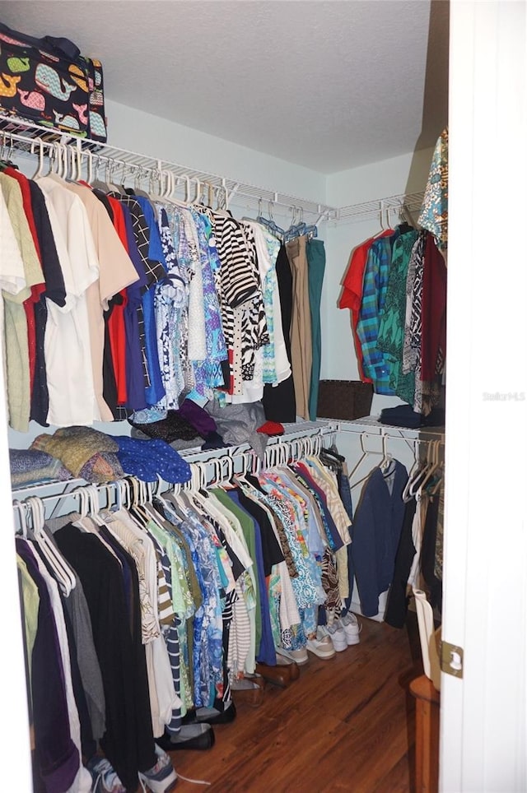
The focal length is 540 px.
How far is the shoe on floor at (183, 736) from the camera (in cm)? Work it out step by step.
Edge pixels: (157, 741), (214, 741)
Physical size: about 22.2 cm
Apparent size = 214 - 157 = 57 px
Distance = focal length * physical size / apparent size = 540 * 22.2 / 57 = 210.3 cm
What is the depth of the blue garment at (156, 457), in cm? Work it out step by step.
Edge pixels: (116, 456), (188, 464)
Physical size: about 28.3 cm
Apparent size = sqrt((188 - 116)^2 + (464 - 456)^2) = 72 px
Distance = focal length * physical size / apparent size = 540 * 28.3 / 72 = 212.2 cm
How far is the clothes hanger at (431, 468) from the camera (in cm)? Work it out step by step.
Edge pixels: (431, 439), (431, 493)
Physical size: about 27.2 cm
Apparent size = 493 - 439 = 54 px
Distance = focal length * physical size / apparent size = 540 * 27.2 / 54 = 272.0 cm
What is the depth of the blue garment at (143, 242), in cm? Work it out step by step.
Edge pixels: (134, 195), (158, 283)
Physical size: about 30.4 cm
Apparent size = sqrt((158 - 134)^2 + (283 - 195)^2) = 91 px
Distance = focal length * physical size / apparent size = 540 * 30.4 / 91 = 180.4 cm
